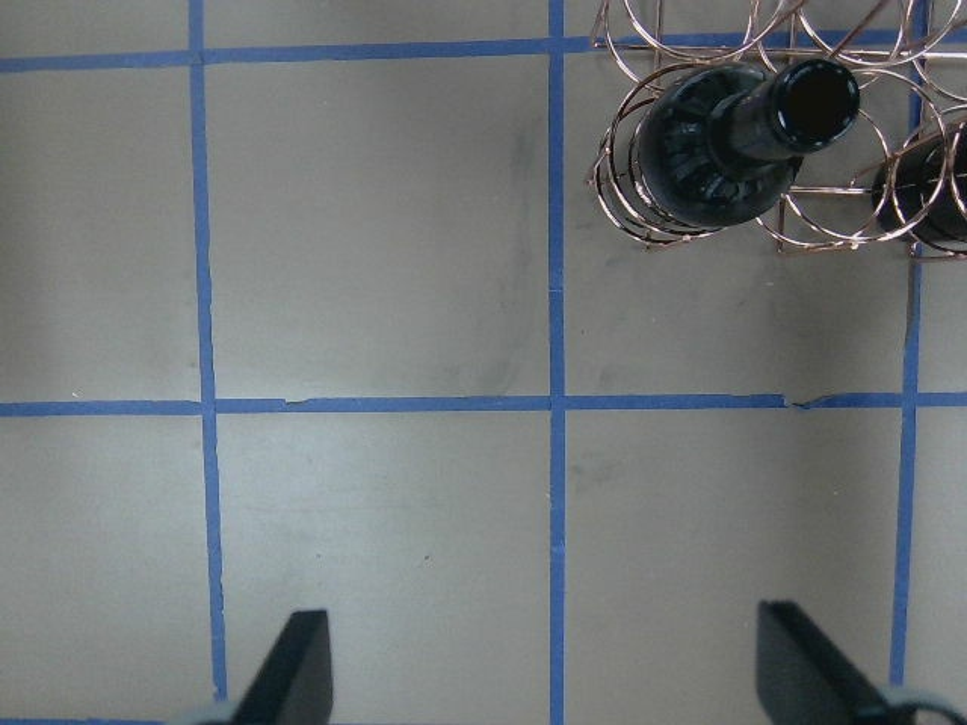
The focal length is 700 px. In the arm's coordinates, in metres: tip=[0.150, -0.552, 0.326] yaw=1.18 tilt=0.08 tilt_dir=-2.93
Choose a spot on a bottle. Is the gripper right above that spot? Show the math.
Bottle: pixel (727, 136)
Where the gripper would land: (528, 435)
Gap right in the image ≈ 0.076 m
Gap up in the image ≈ 0.141 m
Image right, in the arm's axes = (cos(yaw), sin(yaw)) = (cos(1.18), sin(1.18)) = (0.381, 0.925)
Image up, in the arm's axes = (-sin(yaw), cos(yaw)) = (-0.925, 0.381)
Move = gap right · image right + gap up · image up = 0.076 · (0.381, 0.925) + 0.141 · (-0.925, 0.381) = (-0.101, 0.124) m
Target = tip + move = (0.150, -0.552) + (-0.101, 0.124) = (0.049, -0.428) m
Length of the move = √((-0.101)² + 0.124²) = 0.160 m
Lined up (within 0.02 m)? 0.160 ≥ 0.02, so no
